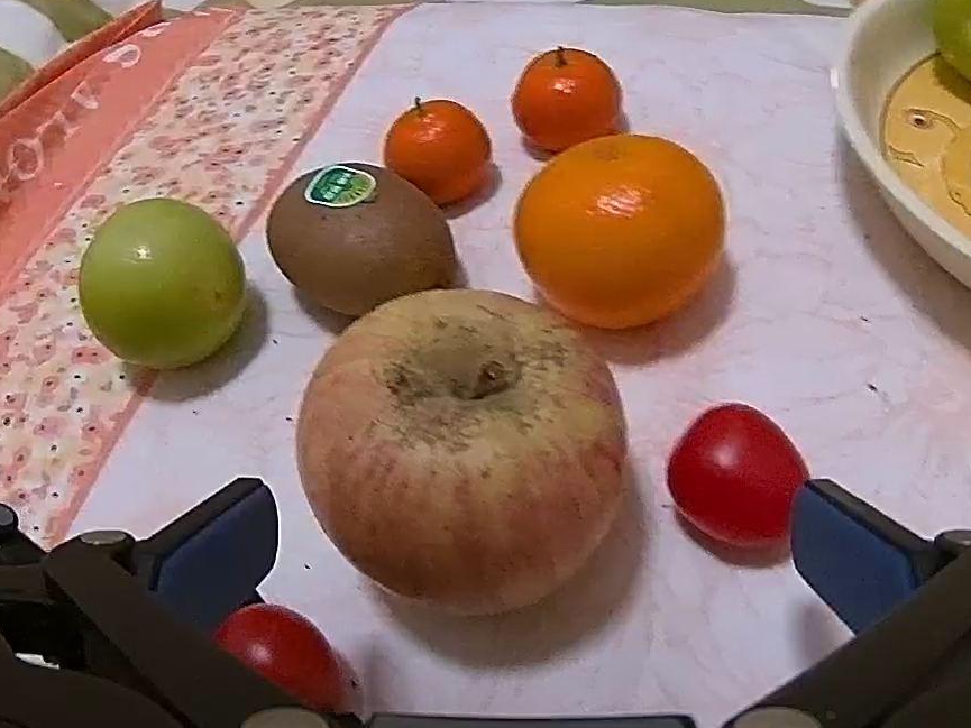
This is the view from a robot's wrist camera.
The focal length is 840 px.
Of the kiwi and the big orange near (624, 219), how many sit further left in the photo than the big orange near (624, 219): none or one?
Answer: One
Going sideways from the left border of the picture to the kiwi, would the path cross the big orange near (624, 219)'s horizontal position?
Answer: No
